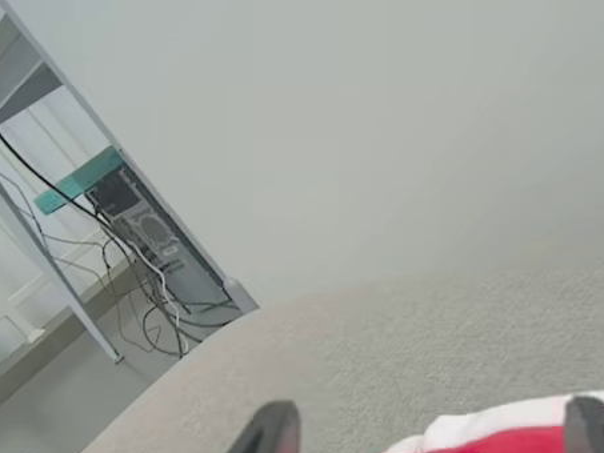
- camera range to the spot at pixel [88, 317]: 193 centimetres
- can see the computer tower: Y
